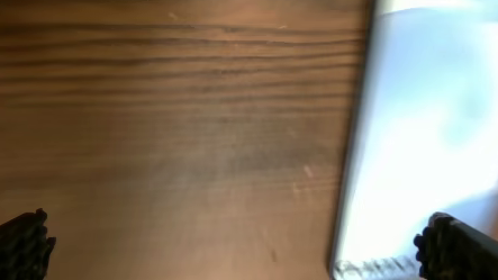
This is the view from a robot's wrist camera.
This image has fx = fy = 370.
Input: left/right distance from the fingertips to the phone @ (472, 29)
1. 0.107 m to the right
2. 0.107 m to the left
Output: 1. 0.107 m to the right
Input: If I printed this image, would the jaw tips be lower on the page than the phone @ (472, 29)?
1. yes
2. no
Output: 1. yes
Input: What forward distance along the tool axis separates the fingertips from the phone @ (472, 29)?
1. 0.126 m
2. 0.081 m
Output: 2. 0.081 m
